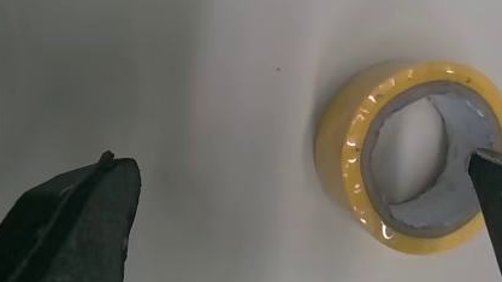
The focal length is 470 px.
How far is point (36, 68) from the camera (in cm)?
9.2
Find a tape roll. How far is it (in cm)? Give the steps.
Location: (437, 219)
Edge pixels: (375, 237), (449, 63)
Apparent span = √((449 - 375)² + (237 - 63)²) = 189 px
True span ≈ 4.3 cm
Depth = focal length · true span / apparent span = 470 · 4.3 / 189 = 10.7 cm
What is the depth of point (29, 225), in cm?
6.4
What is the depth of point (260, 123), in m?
0.11
